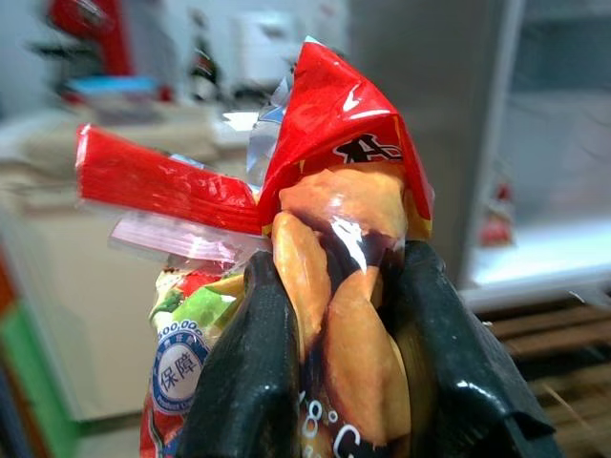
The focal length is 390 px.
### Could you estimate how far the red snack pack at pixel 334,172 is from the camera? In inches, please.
~3.5 in

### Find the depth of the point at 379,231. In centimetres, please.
~7.9 cm

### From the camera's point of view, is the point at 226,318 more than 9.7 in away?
No

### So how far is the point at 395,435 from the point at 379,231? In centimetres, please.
~3.7 cm

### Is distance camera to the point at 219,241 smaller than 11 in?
Yes

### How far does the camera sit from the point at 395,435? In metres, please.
~0.062 m

